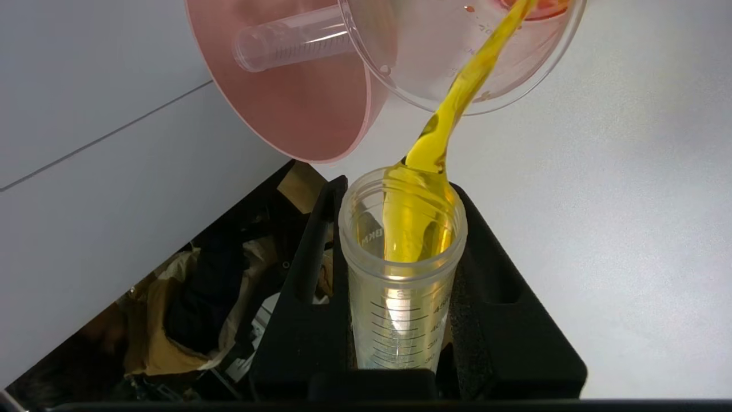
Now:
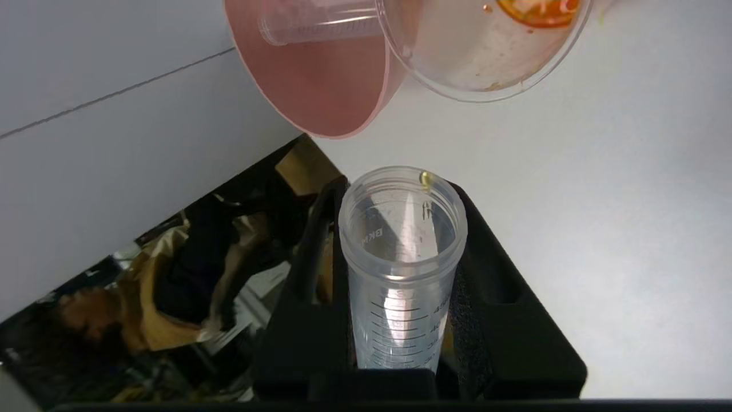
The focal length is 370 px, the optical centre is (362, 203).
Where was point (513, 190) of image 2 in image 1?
[519, 196]
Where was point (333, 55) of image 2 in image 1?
[314, 76]
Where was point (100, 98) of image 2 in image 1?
[83, 145]
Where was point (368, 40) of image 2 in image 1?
[346, 58]
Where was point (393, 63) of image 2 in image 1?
[374, 82]
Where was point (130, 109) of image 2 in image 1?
[116, 152]
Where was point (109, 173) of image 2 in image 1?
[103, 218]
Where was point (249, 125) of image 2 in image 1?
[242, 151]
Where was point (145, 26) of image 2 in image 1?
[120, 67]
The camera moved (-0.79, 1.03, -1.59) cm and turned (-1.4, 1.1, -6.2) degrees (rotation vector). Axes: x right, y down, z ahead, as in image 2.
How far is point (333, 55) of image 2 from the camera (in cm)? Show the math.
Same point in image 1: (314, 76)
Lens distortion: small
Without the rotation = (314, 76) rotated by (1.4, -1.1, 6.2) degrees = (321, 61)
Shift in x = 321 - 333 = -12 px
Pixels from centre = 321 - 362 = -41 px
Depth = (focal length * move right - pixels from centre * move ahead) / shift = (370 * (-0.79) - (-41) * (-1.59)) / (-12) = (-292.3 - 65.19) / (-12) = -357.49 / (-12) = 29.8 cm
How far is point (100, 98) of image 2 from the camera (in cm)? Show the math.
Same point in image 1: (83, 145)
Lens distortion: small
Without the rotation = (83, 145) rotated by (1.4, -1.1, 6.2) degrees = (79, 104)
Shift in x = 79 - 100 = -21 px
Pixels from centre = 79 - 362 = -283 px
Depth = (focal length * move right - pixels from centre * move ahead) / shift = (370 * (-0.79) - (-283) * (-1.59)) / (-21) = (-292.3 - 449.97) / (-21) = -742.27 / (-21) = 35.3 cm
